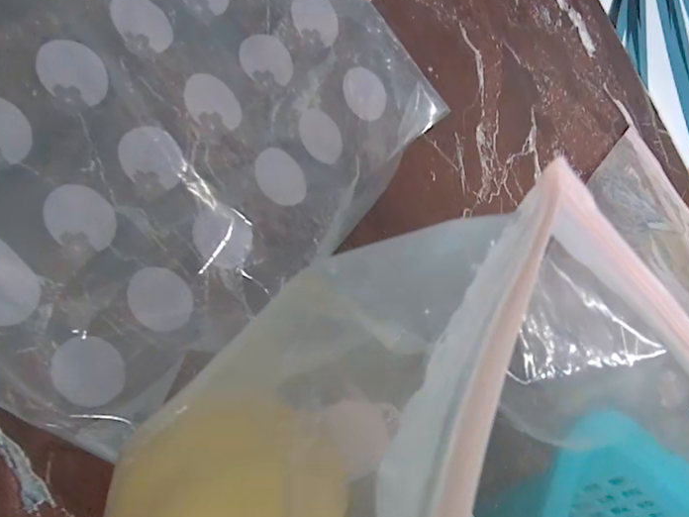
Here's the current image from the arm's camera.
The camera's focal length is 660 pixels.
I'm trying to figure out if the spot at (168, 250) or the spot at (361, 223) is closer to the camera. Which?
the spot at (168, 250)

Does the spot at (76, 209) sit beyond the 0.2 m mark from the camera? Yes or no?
yes

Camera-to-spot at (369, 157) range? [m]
~0.351 m

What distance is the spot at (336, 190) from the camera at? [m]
~0.335 m

